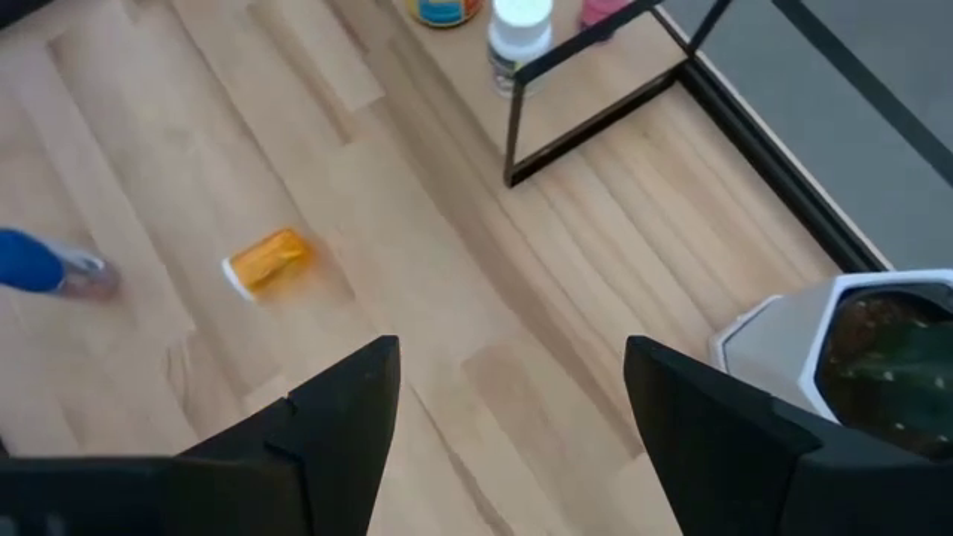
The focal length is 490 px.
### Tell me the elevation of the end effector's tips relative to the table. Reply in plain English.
The tool tip's height over the table is 0.334m.

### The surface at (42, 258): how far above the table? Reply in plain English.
Measured up from the table, the surface at (42, 258) is at 0.079m.

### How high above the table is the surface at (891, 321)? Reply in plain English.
Measured up from the table, the surface at (891, 321) is at 0.126m.

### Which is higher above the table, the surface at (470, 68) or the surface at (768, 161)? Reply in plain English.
Of the surface at (470, 68) and the surface at (768, 161), the surface at (470, 68) is higher.

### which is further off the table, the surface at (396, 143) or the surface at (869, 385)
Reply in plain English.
Of the surface at (396, 143) and the surface at (869, 385), the surface at (869, 385) is higher.

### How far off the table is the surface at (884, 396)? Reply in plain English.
Measured up from the table, the surface at (884, 396) is at 0.149m.

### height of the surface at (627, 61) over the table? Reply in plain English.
Measured up from the table, the surface at (627, 61) is at 0.047m.

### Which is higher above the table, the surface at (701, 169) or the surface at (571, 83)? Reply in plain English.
Of the surface at (701, 169) and the surface at (571, 83), the surface at (571, 83) is higher.

